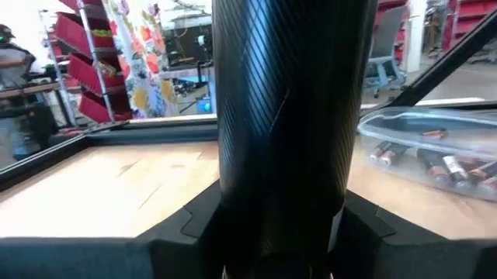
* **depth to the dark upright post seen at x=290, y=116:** 6.0 centimetres
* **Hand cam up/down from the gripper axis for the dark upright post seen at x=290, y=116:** up
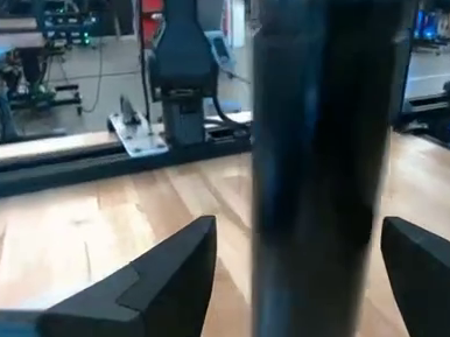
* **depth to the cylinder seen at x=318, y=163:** 8.8 centimetres
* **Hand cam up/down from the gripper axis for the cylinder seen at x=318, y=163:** up
